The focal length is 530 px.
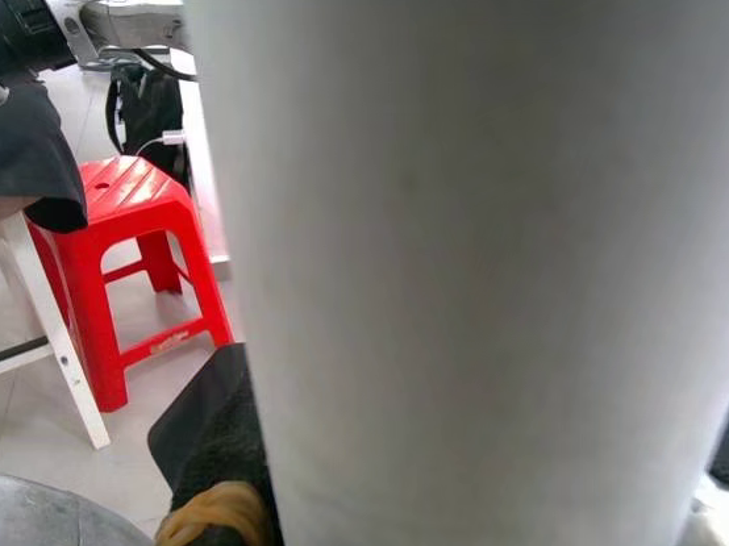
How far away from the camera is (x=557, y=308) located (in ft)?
0.145

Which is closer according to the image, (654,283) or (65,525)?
(654,283)

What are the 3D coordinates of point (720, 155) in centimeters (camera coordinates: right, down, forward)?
(2.8, -0.9, 4.0)

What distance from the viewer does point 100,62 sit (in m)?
0.307

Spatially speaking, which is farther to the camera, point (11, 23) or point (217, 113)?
point (11, 23)

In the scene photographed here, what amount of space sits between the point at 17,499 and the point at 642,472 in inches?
15.44

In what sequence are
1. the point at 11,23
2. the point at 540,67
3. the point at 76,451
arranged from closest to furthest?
the point at 540,67
the point at 11,23
the point at 76,451

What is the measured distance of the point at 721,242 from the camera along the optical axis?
0.044 m

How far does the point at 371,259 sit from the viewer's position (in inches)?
1.80

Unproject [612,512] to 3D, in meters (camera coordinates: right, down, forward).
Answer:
(0.027, 0.026, 0.056)

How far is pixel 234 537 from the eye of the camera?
0.223 ft

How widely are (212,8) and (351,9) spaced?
0.014m

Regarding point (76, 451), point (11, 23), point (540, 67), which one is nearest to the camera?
point (540, 67)

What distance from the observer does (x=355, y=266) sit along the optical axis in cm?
4.7

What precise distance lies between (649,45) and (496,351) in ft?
0.086

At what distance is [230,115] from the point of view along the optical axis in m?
0.049

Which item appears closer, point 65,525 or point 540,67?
point 540,67

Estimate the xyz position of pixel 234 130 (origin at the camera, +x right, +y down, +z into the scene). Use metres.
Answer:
(-0.012, -0.013, 0.049)

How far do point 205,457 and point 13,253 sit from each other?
0.863m

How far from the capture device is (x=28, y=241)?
79.2cm

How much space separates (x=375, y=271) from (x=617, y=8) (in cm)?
2.6

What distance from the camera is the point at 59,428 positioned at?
3.424 feet
